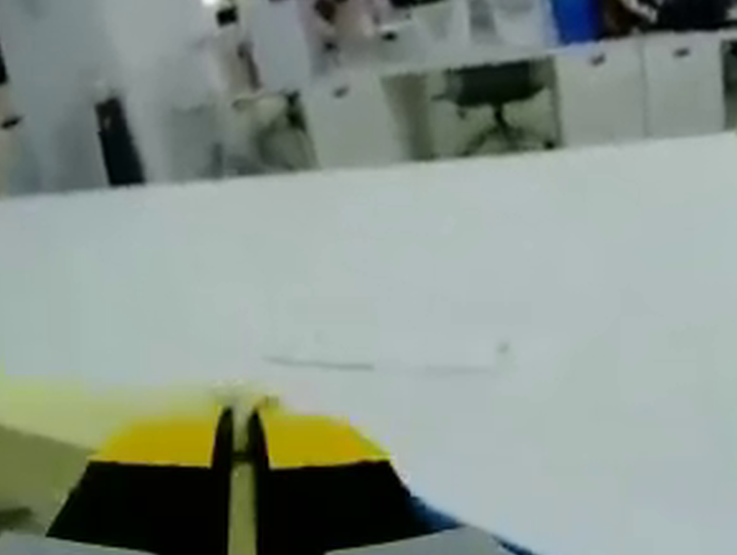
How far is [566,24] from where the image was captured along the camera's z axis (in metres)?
2.079

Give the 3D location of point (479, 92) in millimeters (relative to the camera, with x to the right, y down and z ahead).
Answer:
(715, -1085, 3114)

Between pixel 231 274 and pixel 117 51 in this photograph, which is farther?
pixel 117 51

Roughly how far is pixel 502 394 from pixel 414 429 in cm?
8.7

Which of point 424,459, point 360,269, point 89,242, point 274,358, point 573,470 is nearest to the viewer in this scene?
point 573,470

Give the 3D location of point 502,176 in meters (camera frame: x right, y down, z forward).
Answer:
(0.247, -0.172, 0.946)

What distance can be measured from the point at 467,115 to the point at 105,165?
220.8cm

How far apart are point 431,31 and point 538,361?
2035 mm

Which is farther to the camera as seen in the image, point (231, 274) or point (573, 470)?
point (231, 274)

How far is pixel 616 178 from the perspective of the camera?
82.8 cm

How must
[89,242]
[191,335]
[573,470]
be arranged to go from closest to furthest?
[573,470] → [191,335] → [89,242]

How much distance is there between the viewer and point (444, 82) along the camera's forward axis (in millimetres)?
3186

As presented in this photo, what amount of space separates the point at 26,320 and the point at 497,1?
2191 mm

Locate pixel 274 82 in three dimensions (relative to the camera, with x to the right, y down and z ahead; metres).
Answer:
(-0.440, -0.945, 2.461)

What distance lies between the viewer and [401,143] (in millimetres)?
2557

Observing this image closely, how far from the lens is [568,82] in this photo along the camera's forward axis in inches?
81.21

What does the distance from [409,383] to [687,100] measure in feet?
6.942

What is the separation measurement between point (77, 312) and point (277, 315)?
334mm

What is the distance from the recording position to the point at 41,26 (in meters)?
2.498

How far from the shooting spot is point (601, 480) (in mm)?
370

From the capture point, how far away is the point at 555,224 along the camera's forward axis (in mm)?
745

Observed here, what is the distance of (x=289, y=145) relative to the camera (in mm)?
3430

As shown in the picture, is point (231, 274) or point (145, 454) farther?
point (231, 274)
